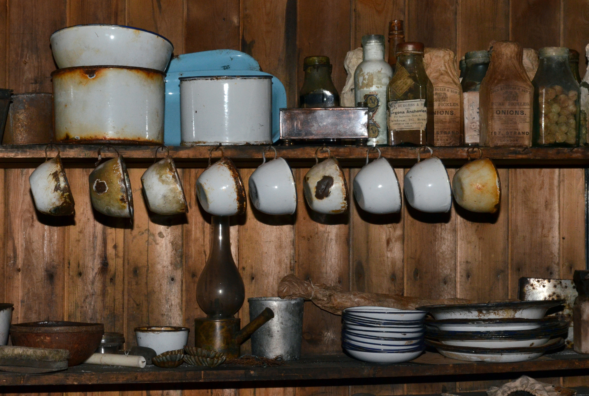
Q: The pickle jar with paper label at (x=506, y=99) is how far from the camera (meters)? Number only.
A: 1.69
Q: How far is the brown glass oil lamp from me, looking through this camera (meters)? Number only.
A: 1.74
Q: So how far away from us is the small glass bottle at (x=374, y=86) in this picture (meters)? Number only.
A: 1.72
